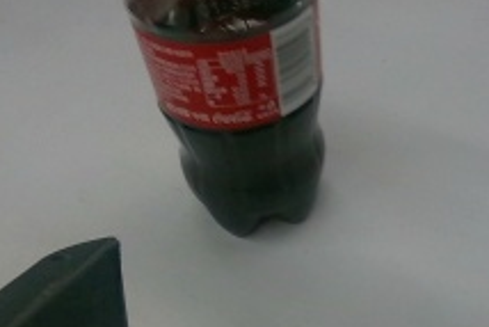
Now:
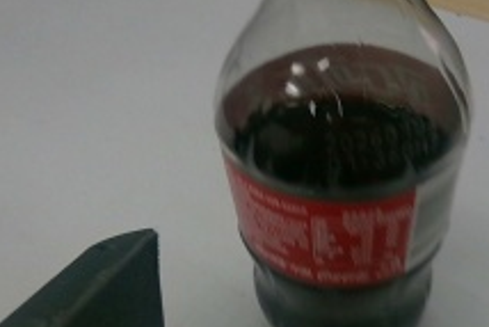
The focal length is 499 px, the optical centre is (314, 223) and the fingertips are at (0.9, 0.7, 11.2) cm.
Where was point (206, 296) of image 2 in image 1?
[148, 192]
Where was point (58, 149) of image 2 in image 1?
[14, 94]
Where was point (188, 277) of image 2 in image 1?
[132, 180]
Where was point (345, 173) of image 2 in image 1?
[212, 16]
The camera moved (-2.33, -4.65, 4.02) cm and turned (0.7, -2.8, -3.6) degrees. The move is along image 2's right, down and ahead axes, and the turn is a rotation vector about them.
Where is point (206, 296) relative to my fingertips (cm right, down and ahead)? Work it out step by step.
Same point in image 1: (148, 192)
Lens distortion: small
Corrected for the turn = (148, 192) rotated by (-0.7, 2.8, 3.6) degrees = (177, 189)
Disparity in y = 189 - 296 = -107 px
Pixels from centre = 189 - 223 = -34 px
Depth = (focal length * move down - pixels from centre * move ahead) / disparity = (499 * (-4.65) - (-34) * 4.02) / (-107) = (-2320.35 - (-136.68)) / (-107) = -2183.67 / (-107) = 20.4 cm
Right of the camera = (x - centre x) * depth / focal length = (206 - 314) * 20.4 / 499 = -4.4 cm
Down from the camera = (y - centre y) * depth / focal length = (296 - 223) * 20.4 / 499 = 3.0 cm
From the fingertips = (right, down, depth) - fingertips = (-4.4, 3.0, 20.4) - (0.9, 0.7, 11.2) = (-5.3, 2.3, 9.2) cm
Between the fingers? no
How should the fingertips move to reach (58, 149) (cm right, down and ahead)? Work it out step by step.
Same point in image 1: (14, 94)
Lens distortion: small
Corrected for the turn = (14, 94) rotated by (-0.7, 2.8, 3.6) degrees = (55, 87)
Disparity in y = 87 - 149 = -62 px
Pixels from centre = 87 - 223 = -136 px
Depth = (focal length * move down - pixels from centre * move ahead) / disparity = (499 * (-4.65) - (-136) * 4.02) / (-62) = (-2320.35 - (-546.72)) / (-62) = -1773.63 / (-62) = 28.6 cm
Right of the camera: about -14.9 cm
Down from the camera: about -4.2 cm
From the fingertips = (right, down, depth) - fingertips = (-14.9, -4.2, 28.6) - (0.9, 0.7, 11.2) = (-15.8, -4.9, 17.4) cm
Between the fingers? no
